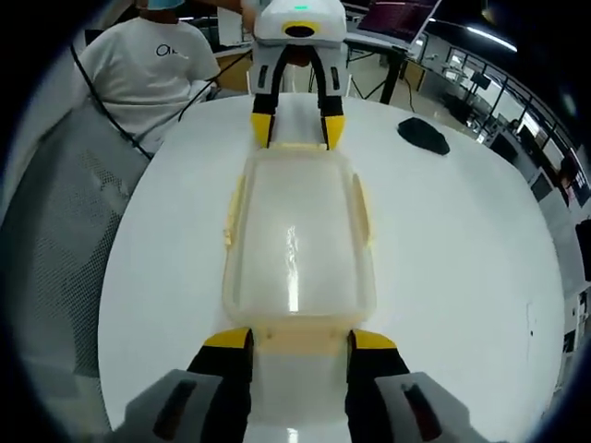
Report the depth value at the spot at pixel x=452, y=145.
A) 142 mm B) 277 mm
B)

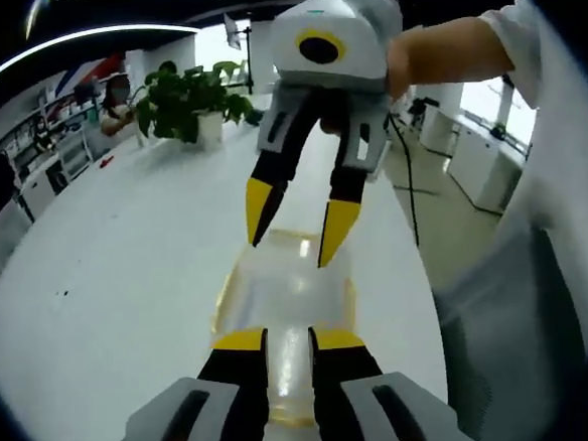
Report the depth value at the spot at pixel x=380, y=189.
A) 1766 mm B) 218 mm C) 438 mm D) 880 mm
C)

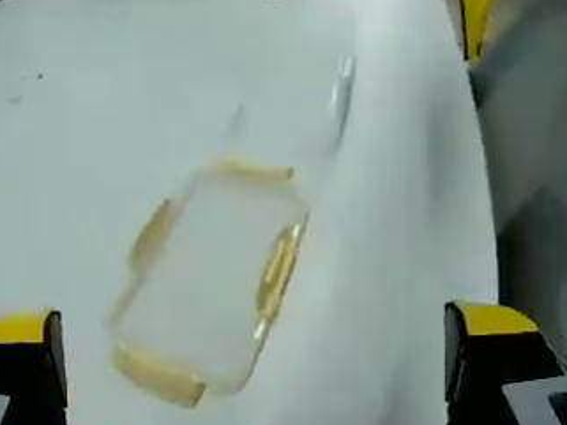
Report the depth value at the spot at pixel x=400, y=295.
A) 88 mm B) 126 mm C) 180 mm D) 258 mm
D)

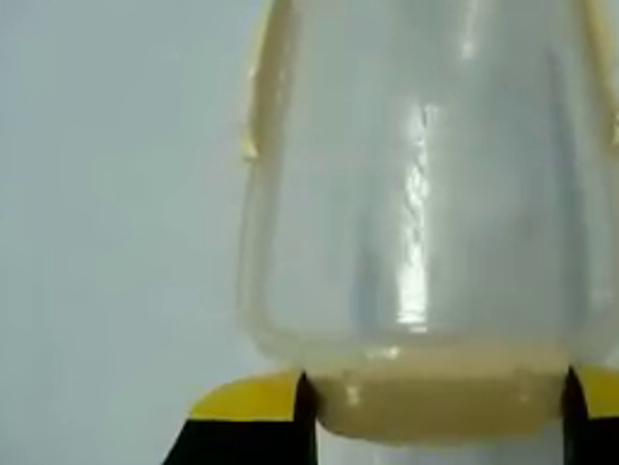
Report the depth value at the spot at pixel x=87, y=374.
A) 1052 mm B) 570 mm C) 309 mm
C)

